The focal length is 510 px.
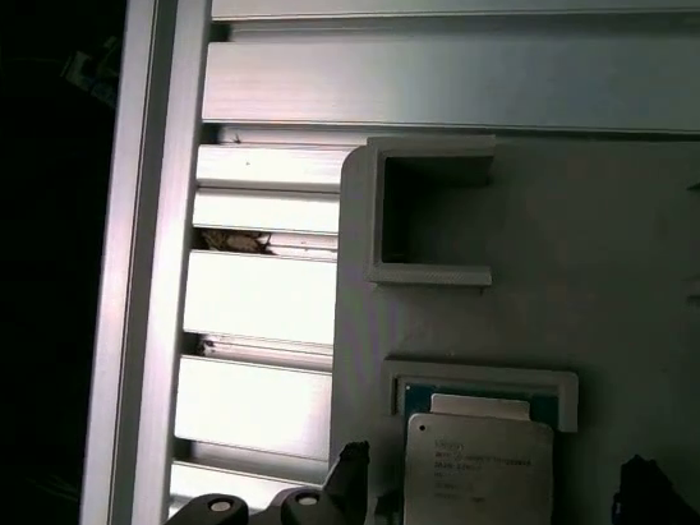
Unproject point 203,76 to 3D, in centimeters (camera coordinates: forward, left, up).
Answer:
(18.5, 5.4, 6.9)

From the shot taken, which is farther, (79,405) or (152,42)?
(79,405)

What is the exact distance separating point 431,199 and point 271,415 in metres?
0.09

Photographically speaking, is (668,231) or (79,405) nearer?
(668,231)

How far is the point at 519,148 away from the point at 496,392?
0.07m

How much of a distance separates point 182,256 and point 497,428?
0.391 ft

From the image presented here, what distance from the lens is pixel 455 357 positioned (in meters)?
0.15

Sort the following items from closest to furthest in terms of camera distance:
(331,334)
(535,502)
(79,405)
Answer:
(535,502)
(331,334)
(79,405)

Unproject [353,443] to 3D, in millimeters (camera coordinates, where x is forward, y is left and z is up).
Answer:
(145, -1, -52)

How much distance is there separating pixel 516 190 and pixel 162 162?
0.12m

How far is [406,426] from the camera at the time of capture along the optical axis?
0.478 ft

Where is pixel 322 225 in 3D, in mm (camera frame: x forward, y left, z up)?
(174, 9, 13)

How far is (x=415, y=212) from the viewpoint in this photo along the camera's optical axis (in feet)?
0.52

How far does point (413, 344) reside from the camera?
15.5cm

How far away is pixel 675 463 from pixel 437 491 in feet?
0.22

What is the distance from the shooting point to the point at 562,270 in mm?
149

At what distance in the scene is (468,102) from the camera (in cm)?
16.8

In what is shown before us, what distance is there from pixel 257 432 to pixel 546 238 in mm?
114

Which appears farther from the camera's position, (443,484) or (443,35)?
(443,35)

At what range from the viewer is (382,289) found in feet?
0.52

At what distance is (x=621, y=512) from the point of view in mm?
131

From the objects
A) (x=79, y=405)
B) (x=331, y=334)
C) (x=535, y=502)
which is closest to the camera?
(x=535, y=502)

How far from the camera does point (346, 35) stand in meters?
0.18
